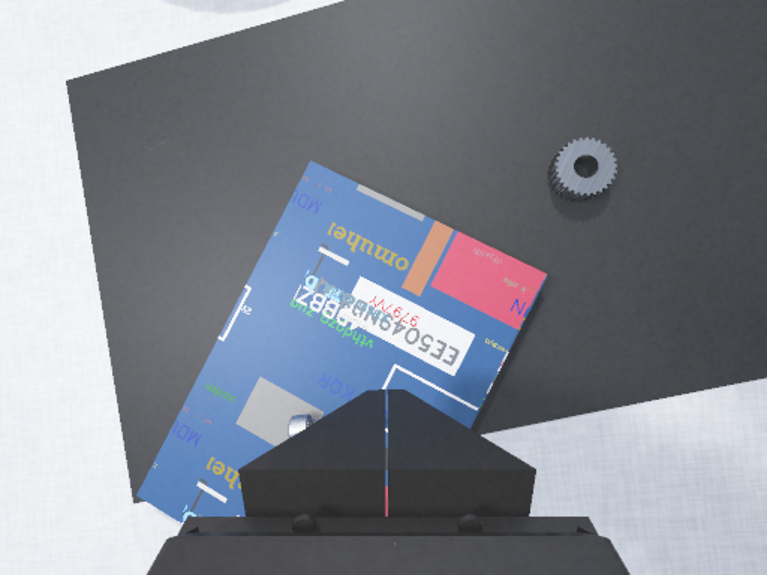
the gear depth estimate: 7.2 inches
the gear left/right of gripper: Right
fingertip plane to the point at x=280, y=11: 5.4 inches
jaw tip to the point at x=54, y=258 distance: 8.2 inches
